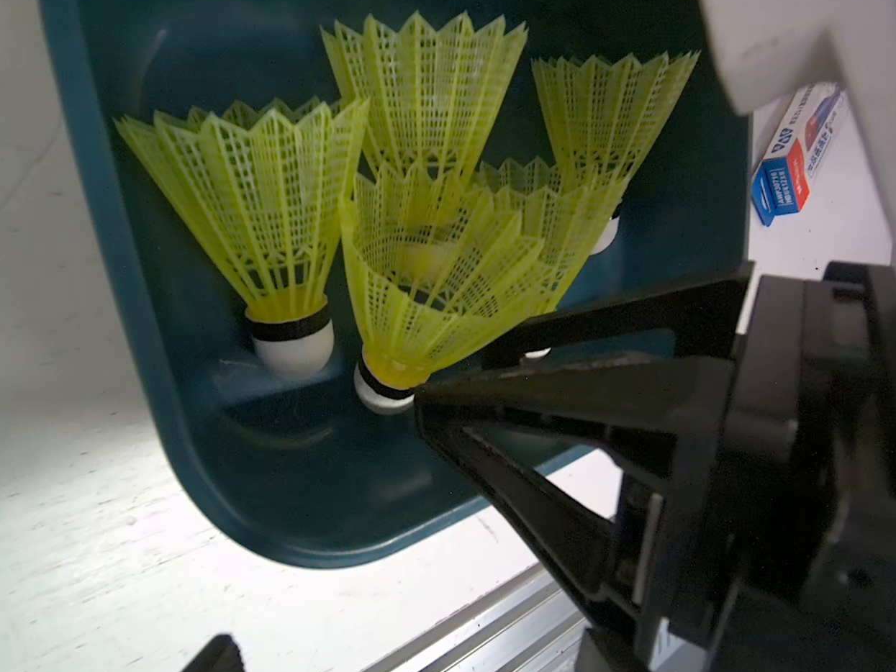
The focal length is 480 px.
Prompt: To lose sight of the shuttlecock at [250, 173] as quickly as possible by panning, which way should the camera go, left or right?
Response: right

Prompt: To keep the part of the box at [782, 178] in view, which half of the photo should you cover, the right or left?
Response: left

